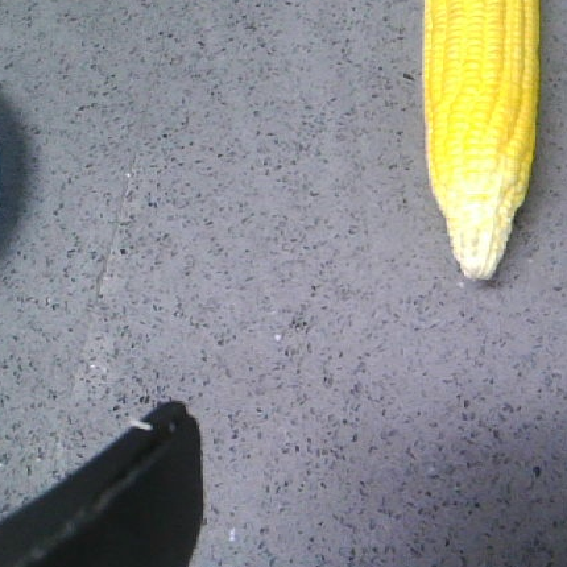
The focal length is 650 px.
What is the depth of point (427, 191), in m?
0.287
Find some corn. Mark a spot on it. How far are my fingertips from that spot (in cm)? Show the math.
Where the fingertips would meet: pixel (394, 443), depth ≈ 11.7 cm
Corn: pixel (480, 11), depth ≈ 27.1 cm
Forward = object depth - fingertip depth = 27.1 - 11.7 = 15.4 cm
Right of the fingertips ≈ 4.0 cm
Down from the fingertips ≈ -13.8 cm
Straight-line distance = √(forward² + right² + down²) = √(15.4² + 4.0² + (-13.8)²) = 21.1 cm
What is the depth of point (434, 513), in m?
0.226
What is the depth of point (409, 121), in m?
0.305
